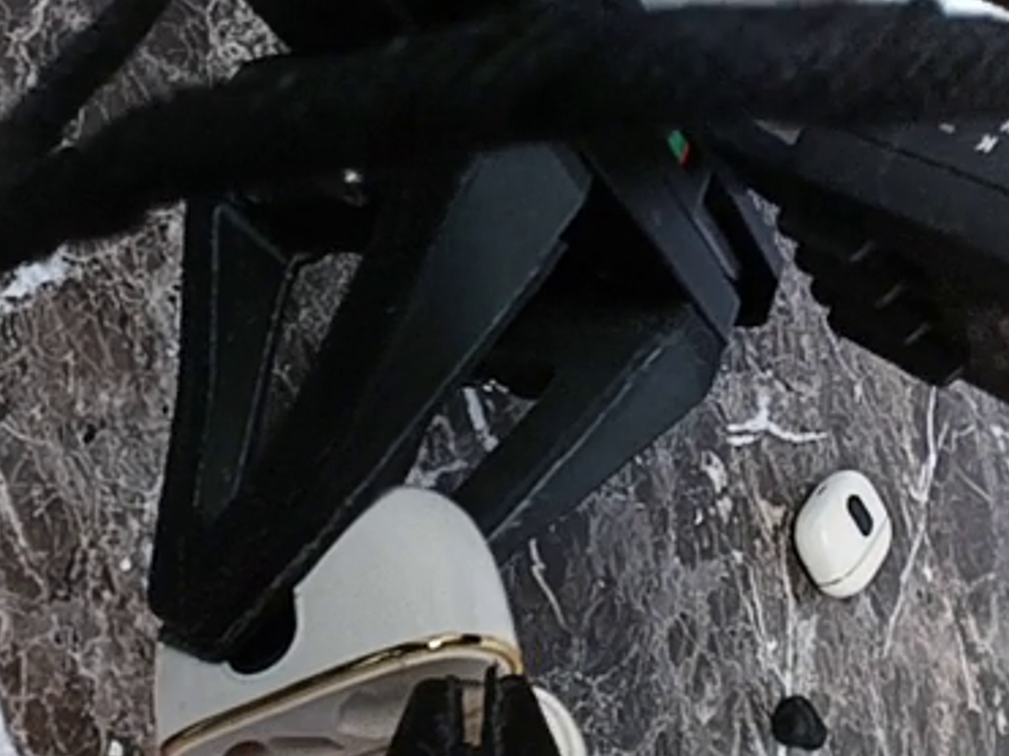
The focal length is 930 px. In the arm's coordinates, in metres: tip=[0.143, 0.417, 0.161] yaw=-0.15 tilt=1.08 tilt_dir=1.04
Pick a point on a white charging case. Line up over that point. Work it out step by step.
White charging case: pixel (403, 605)
Where the gripper would land: (128, 699)
Gap right in the picture ≈ -0.005 m, ignoring height (the point only appears right of the landing spot because of the viewpoint)
Gap up in the picture ≈ 0.013 m
Picture right, in the arm's axes = (cos(yaw), sin(yaw)) = (cos(-0.15), sin(-0.15)) = (0.989, -0.149)
Picture up, in the arm's axes = (-sin(yaw), cos(yaw)) = (0.149, 0.989)
Move = gap right · picture right + gap up · picture up = -0.005 · (0.989, -0.149) + 0.013 · (0.149, 0.989) = (-0.003, 0.014) m
Target = tip + move = (0.143, 0.417) + (-0.003, 0.014) = (0.140, 0.431) m
Length of the move = √((-0.003)² + 0.014²) = 0.014 m
Lined up before the move (within 0.02 m)? 0.014 < 0.02, so yes
